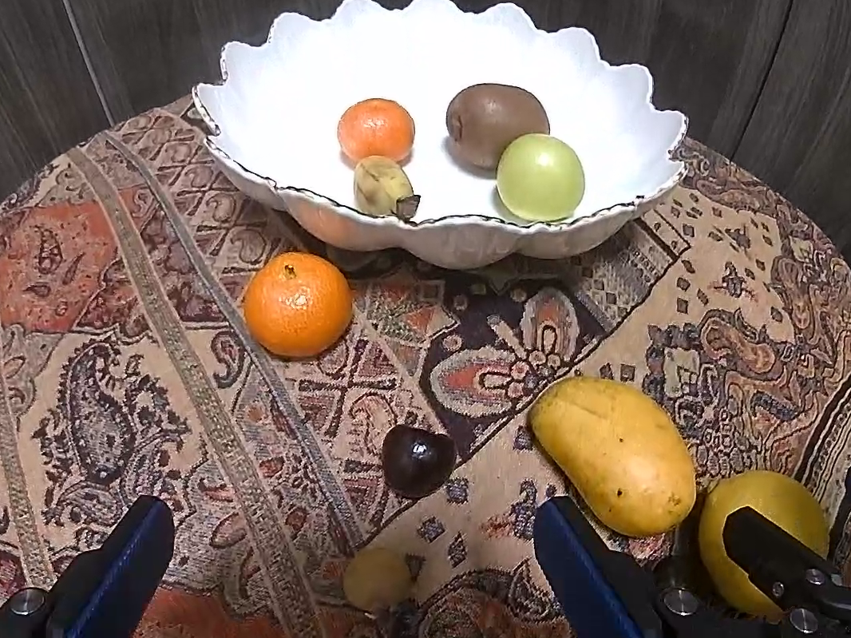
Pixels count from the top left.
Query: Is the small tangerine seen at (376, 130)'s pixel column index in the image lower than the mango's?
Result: Yes
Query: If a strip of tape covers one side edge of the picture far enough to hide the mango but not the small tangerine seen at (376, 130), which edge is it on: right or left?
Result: Right
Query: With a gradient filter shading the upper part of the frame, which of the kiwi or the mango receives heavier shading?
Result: The kiwi
